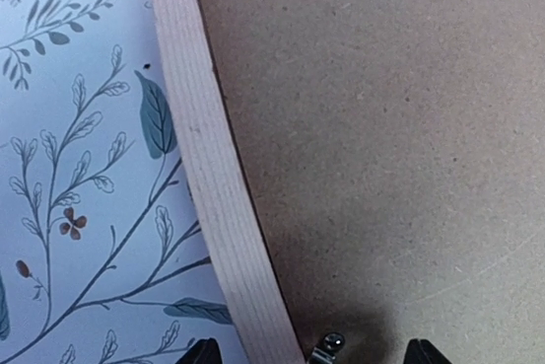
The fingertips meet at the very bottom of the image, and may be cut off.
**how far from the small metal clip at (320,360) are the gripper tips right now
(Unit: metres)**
0.006

